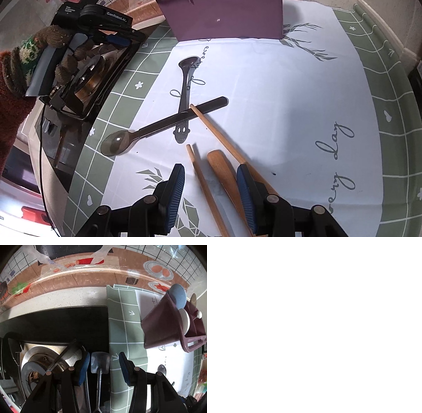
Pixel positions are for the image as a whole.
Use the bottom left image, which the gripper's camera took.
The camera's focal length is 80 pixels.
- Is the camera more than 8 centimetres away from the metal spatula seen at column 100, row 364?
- yes
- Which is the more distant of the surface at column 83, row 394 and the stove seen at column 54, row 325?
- the stove seen at column 54, row 325
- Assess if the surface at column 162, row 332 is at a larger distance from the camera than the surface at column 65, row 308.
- no
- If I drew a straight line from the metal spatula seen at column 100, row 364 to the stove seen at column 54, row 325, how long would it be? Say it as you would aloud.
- thirteen centimetres
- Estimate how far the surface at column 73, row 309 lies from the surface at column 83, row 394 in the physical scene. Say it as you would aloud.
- eighteen centimetres
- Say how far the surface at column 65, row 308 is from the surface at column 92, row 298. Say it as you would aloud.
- seven centimetres
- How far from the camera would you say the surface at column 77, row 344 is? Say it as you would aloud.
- eleven centimetres
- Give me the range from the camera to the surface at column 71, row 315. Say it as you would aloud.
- sixteen centimetres
